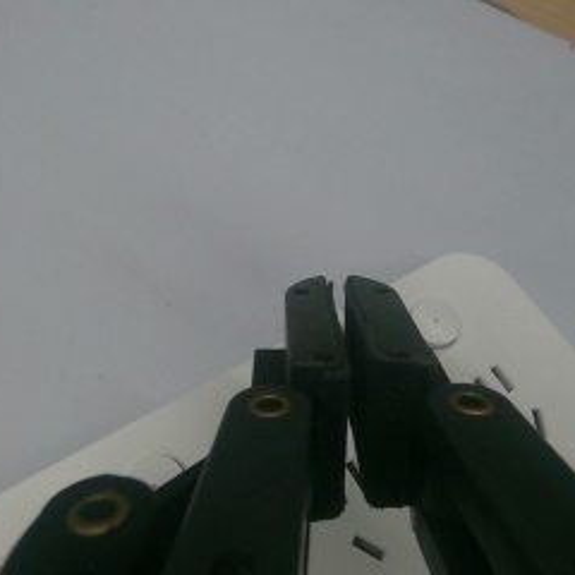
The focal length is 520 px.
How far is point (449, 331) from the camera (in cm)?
14.6
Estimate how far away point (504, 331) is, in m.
0.149
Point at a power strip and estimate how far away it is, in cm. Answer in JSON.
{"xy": [494, 339], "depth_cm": 14.8}
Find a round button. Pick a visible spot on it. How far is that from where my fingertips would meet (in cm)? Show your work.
Where the fingertips would meet: at (320, 317), depth: about 11.2 cm
Round button: at (437, 317), depth: about 14.7 cm
Forward = object depth - fingertip depth = 14.7 - 11.2 = 3.5 cm
Right of the fingertips: about 3.6 cm
Down from the fingertips: about 0.2 cm
Distance = sqrt(forward^2 + right^2 + down^2) = sqrt(3.5^2 + 3.6^2 + 0.2^2) = 5.0 cm
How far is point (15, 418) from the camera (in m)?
0.154
